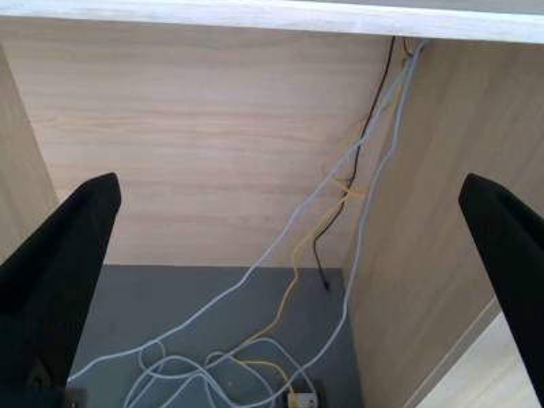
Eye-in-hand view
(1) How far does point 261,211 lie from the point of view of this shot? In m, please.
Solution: 1.134 m
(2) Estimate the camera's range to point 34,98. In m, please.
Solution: 0.880 m
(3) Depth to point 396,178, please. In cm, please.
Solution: 89.7 cm
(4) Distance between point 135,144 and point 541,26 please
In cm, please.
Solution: 83.3 cm
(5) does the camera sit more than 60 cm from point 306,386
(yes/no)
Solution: yes
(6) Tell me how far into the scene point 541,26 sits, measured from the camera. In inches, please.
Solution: 10.7 in
